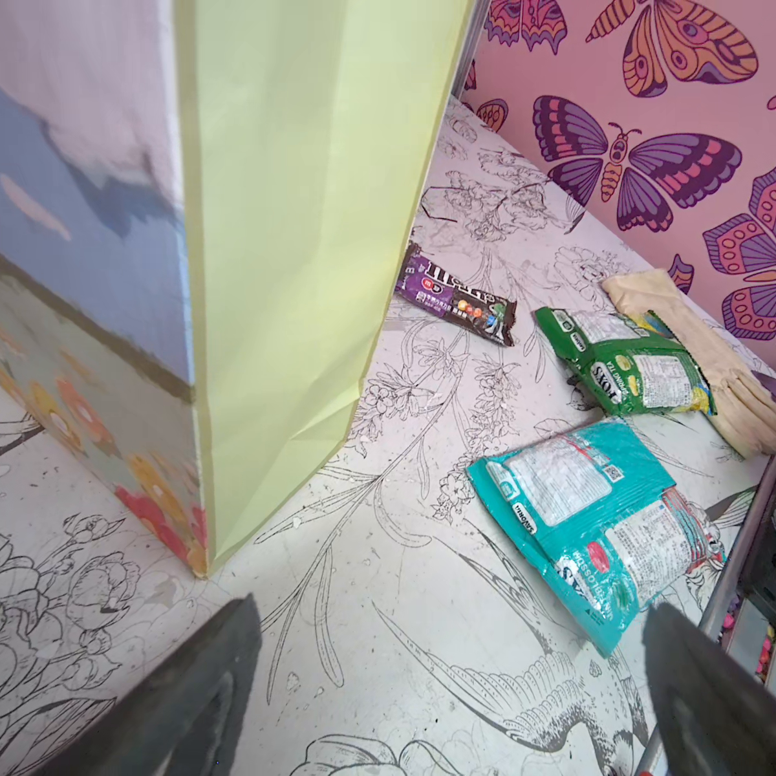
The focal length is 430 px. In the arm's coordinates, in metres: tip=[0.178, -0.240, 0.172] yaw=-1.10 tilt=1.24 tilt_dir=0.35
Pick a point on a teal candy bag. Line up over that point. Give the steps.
Teal candy bag: at (583, 499)
Where the gripper would land: (338, 725)
Offset right in the picture ≈ 0.140 m
Offset up in the picture ≈ 0.118 m
Picture right, in the arm's axes = (cos(yaw), sin(yaw)) = (cos(-1.10), sin(-1.10)) = (0.454, -0.891)
Picture up, in the arm's axes = (-sin(yaw), cos(yaw)) = (0.891, 0.454)
Move = offset right × picture right + offset up × picture up = 0.140 × (0.454, -0.891) + 0.118 × (0.891, 0.454) = (0.169, -0.071) m
New position = tip + move = (0.178, -0.240) + (0.169, -0.071) = (0.347, -0.311) m
Distance to move = √(0.169² + (-0.071)²) = 0.183 m
Lined up before the move (within 0.02 m)? 0.183 ≥ 0.02, so no
